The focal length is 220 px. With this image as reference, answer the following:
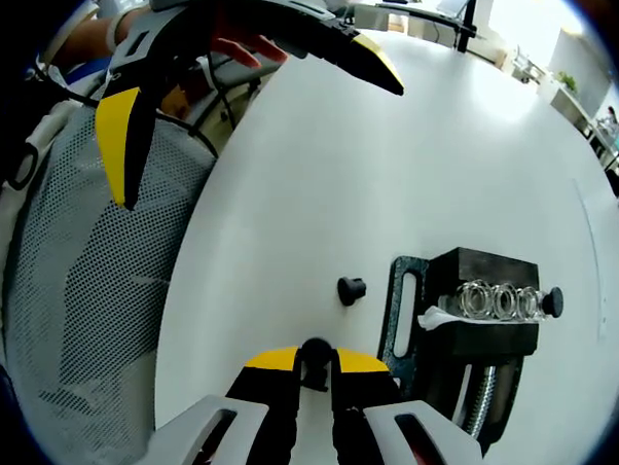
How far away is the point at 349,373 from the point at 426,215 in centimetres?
13.8

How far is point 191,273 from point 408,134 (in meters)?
0.250

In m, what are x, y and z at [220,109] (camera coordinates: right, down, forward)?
(-0.744, -1.041, 1.516)

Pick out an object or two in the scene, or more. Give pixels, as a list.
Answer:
- mesh chair [77,290]

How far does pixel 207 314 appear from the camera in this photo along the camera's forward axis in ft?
0.482

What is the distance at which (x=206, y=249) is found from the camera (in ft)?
0.553

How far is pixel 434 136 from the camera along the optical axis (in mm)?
198

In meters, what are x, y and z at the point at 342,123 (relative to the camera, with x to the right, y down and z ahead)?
(0.035, -0.117, 0.212)

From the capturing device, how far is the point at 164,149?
17.1cm

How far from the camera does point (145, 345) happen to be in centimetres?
16.0

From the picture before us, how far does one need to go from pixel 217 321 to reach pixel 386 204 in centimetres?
16.1

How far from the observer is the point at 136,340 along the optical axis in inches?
5.96

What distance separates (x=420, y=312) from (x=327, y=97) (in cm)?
25.6

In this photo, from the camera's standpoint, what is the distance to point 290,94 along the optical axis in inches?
9.78

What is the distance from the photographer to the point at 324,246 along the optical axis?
160 millimetres

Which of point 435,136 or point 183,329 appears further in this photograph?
point 435,136

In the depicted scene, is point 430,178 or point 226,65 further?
point 226,65
